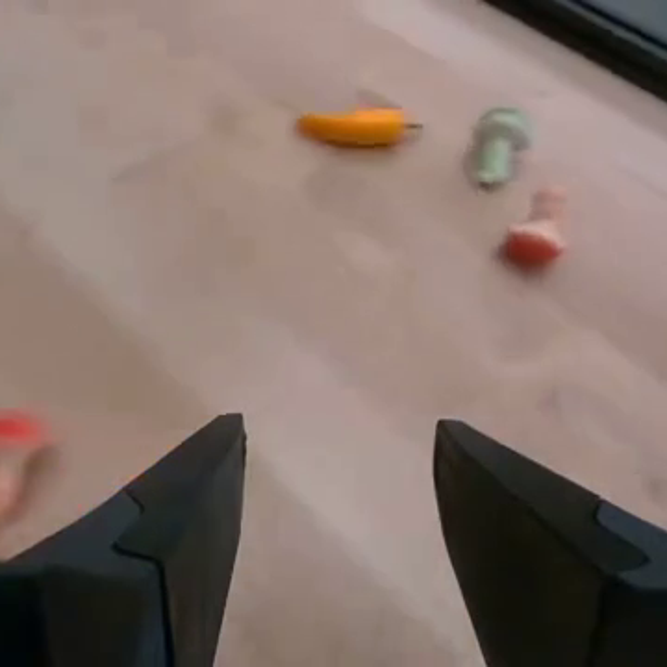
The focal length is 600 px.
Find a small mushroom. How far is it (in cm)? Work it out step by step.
Location: (504, 126)
Edge pixels: (501, 185), (505, 109)
Apparent span = √((505 − 501)² + (185 − 109)²) = 76 px
Physical span ≈ 3.5 cm
Depth = focal length × physical span ÷ apparent span = 600 × 3.5 ÷ 76 = 27.6 cm
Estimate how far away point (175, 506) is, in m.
0.070
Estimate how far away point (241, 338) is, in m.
0.252
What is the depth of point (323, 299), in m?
0.262
